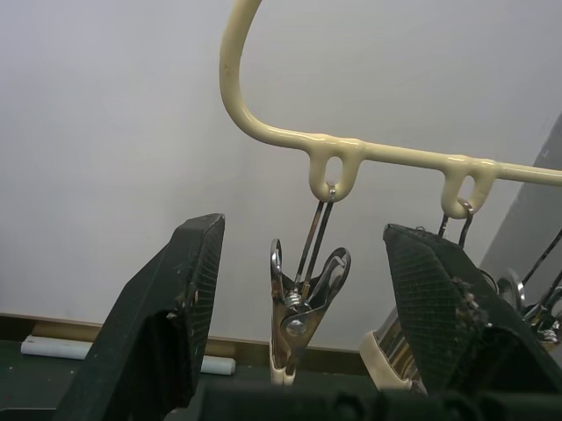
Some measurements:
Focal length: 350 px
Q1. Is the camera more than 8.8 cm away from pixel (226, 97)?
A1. Yes

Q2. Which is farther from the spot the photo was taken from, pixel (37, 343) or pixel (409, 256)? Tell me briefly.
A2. Depth comparison of pixel (37, 343) and pixel (409, 256): the farther is pixel (37, 343).

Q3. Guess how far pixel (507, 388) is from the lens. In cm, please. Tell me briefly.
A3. The distance between the lens and pixel (507, 388) is 6.4 cm.

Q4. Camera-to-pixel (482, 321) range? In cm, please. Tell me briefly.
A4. The z-distance from the camera to pixel (482, 321) is 6.2 cm.

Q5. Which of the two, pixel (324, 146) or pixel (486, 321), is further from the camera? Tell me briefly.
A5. Of the pair pixel (324, 146) and pixel (486, 321), the one farther out is pixel (324, 146).

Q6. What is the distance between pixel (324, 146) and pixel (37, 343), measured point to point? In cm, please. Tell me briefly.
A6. The distance separating pixel (324, 146) and pixel (37, 343) is roughly 110.0 cm.

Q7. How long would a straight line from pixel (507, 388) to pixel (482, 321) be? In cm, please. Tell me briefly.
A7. From pixel (507, 388) to pixel (482, 321) it is 1.4 cm.

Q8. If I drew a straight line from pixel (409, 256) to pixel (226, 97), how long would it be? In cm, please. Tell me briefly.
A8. Pixel (409, 256) and pixel (226, 97) sit about 9.1 cm from each other.

